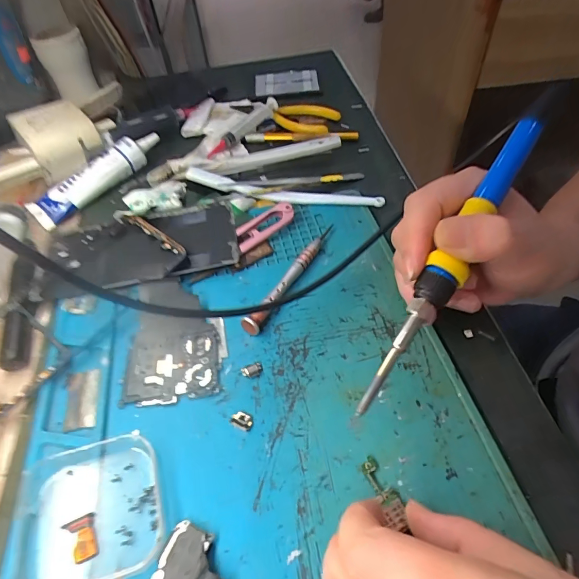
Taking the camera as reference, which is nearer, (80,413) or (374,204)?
(80,413)

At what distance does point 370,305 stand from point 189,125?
0.940ft

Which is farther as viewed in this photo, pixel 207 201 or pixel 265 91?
pixel 265 91

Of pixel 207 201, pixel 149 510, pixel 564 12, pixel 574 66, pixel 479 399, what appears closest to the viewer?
pixel 149 510

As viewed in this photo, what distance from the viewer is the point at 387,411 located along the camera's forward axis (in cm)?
22.9

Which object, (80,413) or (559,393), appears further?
(559,393)

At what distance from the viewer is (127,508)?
20.5 centimetres

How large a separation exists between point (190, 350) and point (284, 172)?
0.209 metres

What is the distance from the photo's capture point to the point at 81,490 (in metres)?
0.207

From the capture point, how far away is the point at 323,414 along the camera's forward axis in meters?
0.231

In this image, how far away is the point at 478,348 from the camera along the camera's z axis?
0.833 ft

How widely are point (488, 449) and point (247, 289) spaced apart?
0.585 ft

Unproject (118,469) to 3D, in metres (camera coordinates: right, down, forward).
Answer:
(-0.091, 0.096, 0.216)

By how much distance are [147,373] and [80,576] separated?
4.08 inches

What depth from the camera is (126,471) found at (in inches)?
8.50

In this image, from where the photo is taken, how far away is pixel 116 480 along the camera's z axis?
213 mm

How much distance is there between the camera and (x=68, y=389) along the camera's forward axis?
0.825 ft

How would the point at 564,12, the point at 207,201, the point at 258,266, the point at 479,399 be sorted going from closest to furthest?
1. the point at 479,399
2. the point at 258,266
3. the point at 207,201
4. the point at 564,12

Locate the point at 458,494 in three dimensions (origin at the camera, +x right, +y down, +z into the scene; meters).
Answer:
(0.084, 0.101, 0.202)

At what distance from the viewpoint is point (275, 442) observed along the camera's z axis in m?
0.224

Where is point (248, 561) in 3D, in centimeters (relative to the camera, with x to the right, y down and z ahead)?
(-1.9, 12.7, 19.0)

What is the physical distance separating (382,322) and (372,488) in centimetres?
10.3

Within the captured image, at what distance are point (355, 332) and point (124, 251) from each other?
0.617 ft
